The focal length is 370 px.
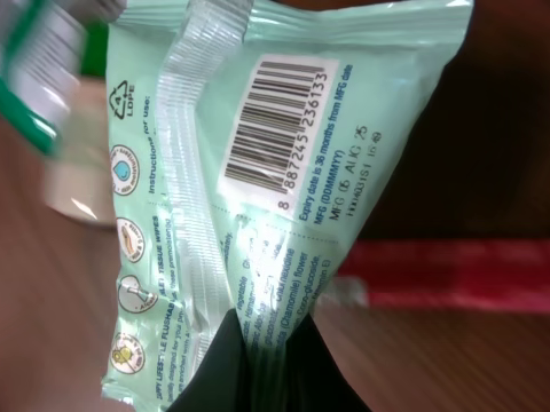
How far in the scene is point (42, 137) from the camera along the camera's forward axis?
22.6 cm

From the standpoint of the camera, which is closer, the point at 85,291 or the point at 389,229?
the point at 389,229

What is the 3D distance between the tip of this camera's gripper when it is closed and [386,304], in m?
0.096

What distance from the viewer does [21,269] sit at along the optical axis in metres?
0.247

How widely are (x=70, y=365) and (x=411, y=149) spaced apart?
243mm

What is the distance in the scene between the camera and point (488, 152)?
6.56 inches

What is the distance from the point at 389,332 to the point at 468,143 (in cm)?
9.4

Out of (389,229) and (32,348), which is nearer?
(389,229)

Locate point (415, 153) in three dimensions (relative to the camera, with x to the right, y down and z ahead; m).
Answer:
(0.065, -0.024, 0.175)

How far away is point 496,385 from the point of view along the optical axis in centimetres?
16.6

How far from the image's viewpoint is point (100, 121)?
0.147m

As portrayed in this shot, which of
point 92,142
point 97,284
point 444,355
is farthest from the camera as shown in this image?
point 97,284

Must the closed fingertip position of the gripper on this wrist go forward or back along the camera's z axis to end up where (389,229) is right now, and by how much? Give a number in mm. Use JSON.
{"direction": "forward", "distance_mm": 84}

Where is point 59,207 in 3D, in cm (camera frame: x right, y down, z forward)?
(-9.4, 0.1, 15.7)

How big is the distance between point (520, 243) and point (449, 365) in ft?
0.207

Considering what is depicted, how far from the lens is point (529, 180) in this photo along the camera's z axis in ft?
0.532

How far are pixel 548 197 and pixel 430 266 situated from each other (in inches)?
2.22

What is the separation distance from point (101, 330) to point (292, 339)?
0.198 meters

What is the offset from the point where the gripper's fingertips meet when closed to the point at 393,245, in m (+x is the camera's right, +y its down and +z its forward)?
(0.059, -0.016, 0.080)

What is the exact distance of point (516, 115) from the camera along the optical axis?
164 mm

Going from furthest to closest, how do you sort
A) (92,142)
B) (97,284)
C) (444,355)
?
(97,284), (444,355), (92,142)

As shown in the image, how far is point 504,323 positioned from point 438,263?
3.8 centimetres

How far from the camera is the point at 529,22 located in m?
0.162

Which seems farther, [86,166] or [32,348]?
[32,348]

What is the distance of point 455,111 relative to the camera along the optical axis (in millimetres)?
171

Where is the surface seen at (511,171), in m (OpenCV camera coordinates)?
(0.103, -0.015, 0.164)

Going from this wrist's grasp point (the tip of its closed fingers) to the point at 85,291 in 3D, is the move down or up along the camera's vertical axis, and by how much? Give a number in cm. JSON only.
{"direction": "down", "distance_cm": 2.0}
